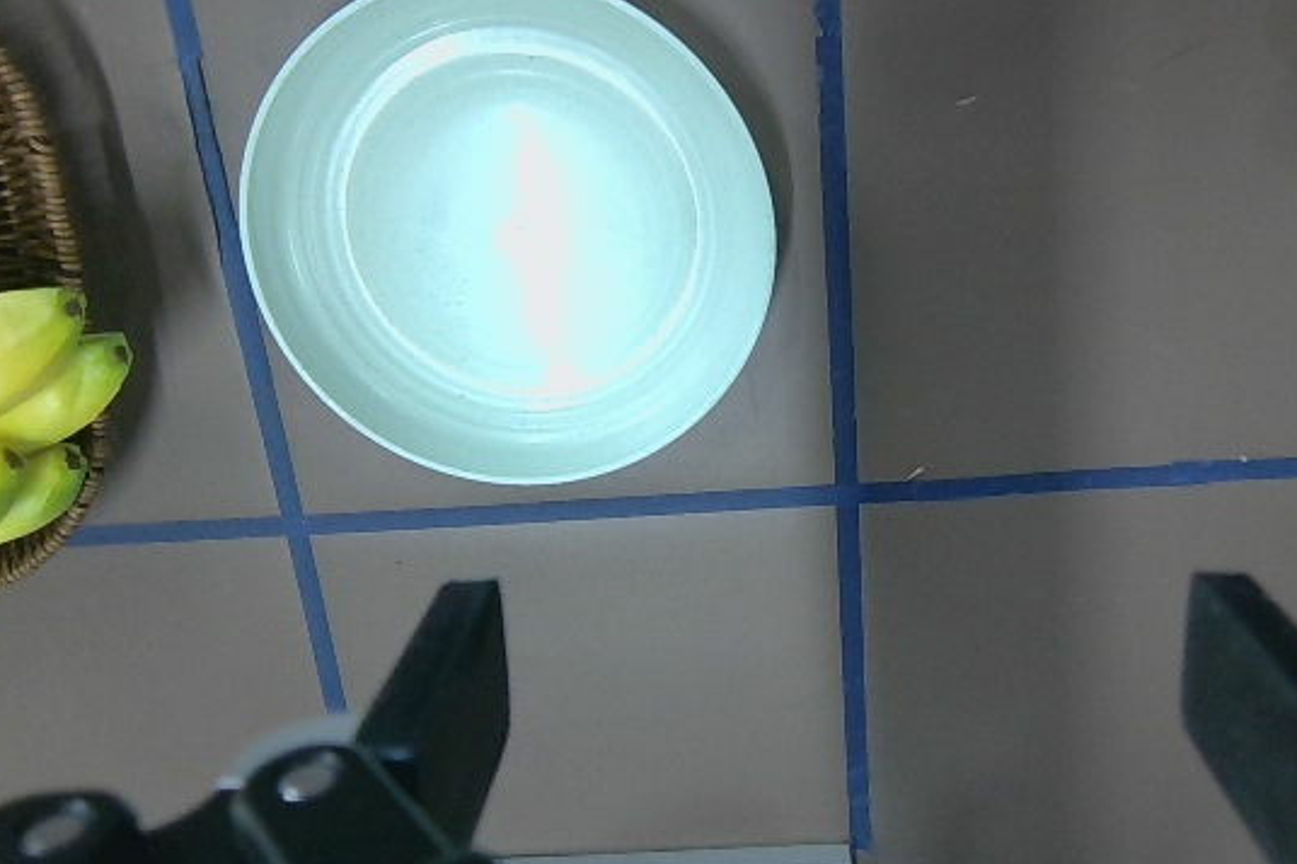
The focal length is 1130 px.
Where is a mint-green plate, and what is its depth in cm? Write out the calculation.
Position in the image: (509, 219)
Edge pixels: (243, 225), (773, 225)
Size in the image = 773 − 243 = 530 px
Actual size ≈ 19.6 cm
Depth = focal length × actual size ÷ size in the image = 1130 × 19.6 ÷ 530 = 41.8 cm
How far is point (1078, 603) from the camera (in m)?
0.500
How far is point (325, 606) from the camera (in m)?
0.502
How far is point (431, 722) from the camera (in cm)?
11.3
